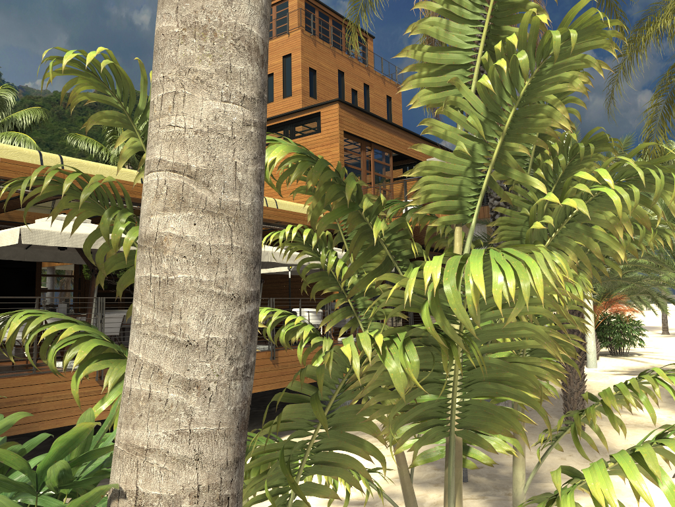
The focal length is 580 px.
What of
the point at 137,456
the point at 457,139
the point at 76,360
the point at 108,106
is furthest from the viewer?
the point at 108,106

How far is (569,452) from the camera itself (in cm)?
1026

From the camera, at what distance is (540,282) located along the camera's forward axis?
191 cm

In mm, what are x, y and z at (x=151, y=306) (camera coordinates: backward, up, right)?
(-1745, -192, -554)

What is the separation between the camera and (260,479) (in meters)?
2.97

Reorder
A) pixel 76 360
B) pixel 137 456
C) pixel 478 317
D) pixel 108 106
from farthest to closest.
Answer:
pixel 108 106 > pixel 76 360 > pixel 478 317 > pixel 137 456

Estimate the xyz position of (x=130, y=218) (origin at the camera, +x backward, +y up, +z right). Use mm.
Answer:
(-3041, 125, -1079)

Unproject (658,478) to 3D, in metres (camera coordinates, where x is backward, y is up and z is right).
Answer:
(-2.36, -0.95, 1.29)

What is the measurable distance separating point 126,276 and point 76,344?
53 cm

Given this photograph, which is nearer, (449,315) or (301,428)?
(449,315)

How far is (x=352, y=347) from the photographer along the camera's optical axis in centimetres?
257

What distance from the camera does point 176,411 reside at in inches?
66.9

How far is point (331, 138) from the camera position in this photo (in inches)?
703

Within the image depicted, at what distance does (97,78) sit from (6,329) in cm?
144

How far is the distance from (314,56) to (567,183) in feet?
95.8

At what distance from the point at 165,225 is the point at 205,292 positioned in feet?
0.78

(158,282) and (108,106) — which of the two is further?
(108,106)

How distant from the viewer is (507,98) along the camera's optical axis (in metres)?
3.36

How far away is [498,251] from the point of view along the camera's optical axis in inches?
80.4

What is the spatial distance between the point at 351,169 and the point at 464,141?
1505cm

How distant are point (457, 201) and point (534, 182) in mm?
522

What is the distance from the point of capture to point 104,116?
11.3ft
